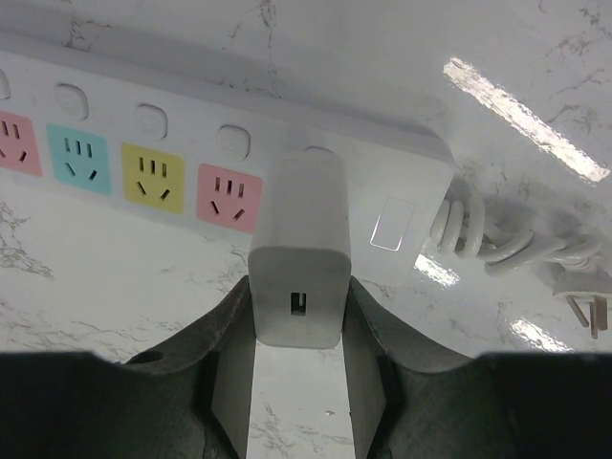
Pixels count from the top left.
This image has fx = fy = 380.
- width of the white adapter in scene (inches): 1.2
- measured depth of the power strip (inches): 7.2
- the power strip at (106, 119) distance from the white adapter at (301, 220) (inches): 5.0
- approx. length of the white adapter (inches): 2.9
